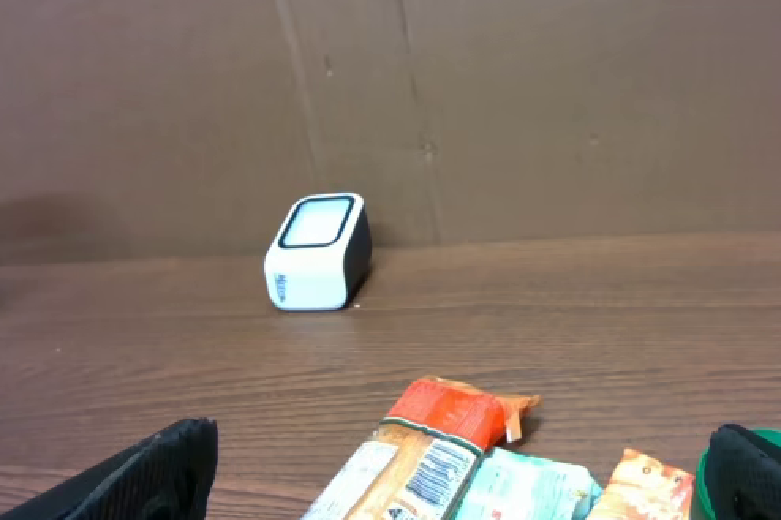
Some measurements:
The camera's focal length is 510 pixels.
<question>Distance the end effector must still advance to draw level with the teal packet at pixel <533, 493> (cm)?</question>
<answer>12.5 centimetres from the fingertips.</answer>
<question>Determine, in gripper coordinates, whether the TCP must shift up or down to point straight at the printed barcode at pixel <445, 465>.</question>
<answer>You'd move down.</answer>
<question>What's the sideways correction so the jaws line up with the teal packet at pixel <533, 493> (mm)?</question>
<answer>It comes to 37 millimetres to the right.</answer>
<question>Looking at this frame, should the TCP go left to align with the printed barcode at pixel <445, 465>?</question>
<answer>Yes</answer>
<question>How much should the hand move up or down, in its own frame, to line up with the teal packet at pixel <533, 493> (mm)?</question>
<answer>The gripper should go 156 millimetres down.</answer>
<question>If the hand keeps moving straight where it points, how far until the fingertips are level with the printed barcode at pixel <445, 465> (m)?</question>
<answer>Around 0.142 metres forward.</answer>
